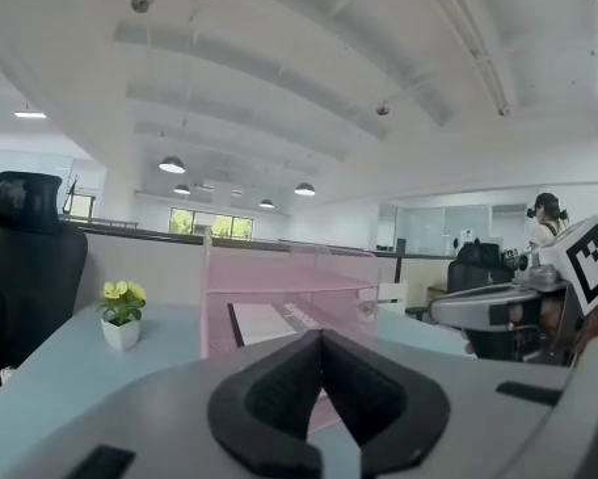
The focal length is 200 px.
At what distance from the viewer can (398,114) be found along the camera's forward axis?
2.933 meters

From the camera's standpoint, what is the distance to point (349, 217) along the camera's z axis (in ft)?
16.458

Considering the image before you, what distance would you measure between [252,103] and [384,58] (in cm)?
242.1

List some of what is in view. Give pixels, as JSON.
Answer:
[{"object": "black desk chair", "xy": [20, 270]}]

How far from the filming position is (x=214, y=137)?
4034mm

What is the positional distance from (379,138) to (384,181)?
95.1 centimetres

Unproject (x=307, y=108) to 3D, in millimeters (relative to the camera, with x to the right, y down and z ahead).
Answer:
(120, -2438, 3240)

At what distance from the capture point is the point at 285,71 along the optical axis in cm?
248.5

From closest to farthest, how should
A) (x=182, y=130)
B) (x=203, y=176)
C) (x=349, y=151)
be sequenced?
(x=182, y=130), (x=349, y=151), (x=203, y=176)

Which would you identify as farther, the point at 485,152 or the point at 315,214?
the point at 315,214

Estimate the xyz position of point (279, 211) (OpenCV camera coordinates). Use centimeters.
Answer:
(-56.4, -80.6, 577.4)

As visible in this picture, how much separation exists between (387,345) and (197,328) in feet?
2.013

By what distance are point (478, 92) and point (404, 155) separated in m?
1.815

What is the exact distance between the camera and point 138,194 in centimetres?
472.5

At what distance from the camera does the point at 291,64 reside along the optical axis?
2343 millimetres

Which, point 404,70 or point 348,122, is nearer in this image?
point 404,70

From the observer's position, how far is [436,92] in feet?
7.189

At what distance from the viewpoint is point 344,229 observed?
509.1 centimetres
